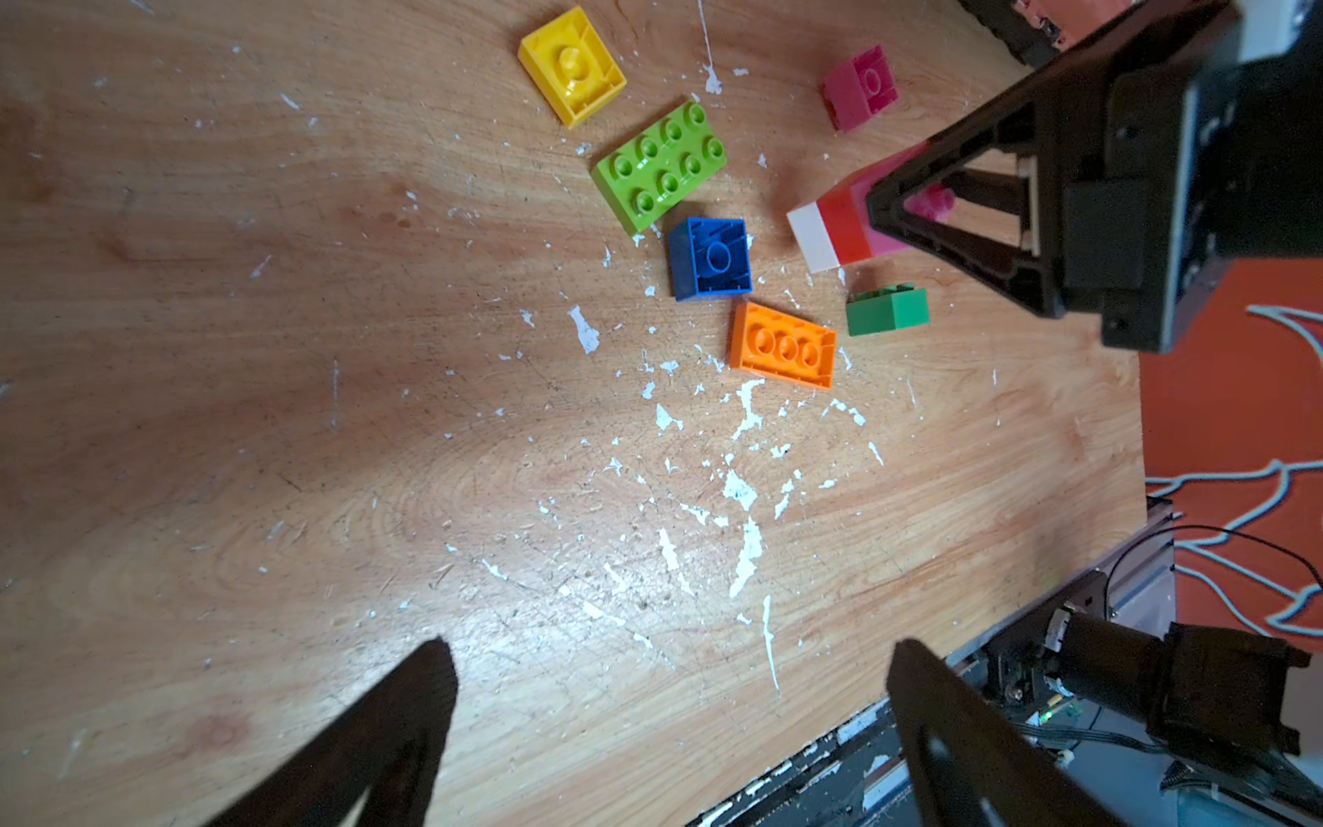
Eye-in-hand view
Carrying the yellow lego brick @ (567, 58) to the orange brick @ (783, 346) means a horizontal move to the right in the frame.
The yellow lego brick @ (567, 58) is the target; the vertical direction the orange brick @ (783, 346) needs to travel in the image is up.
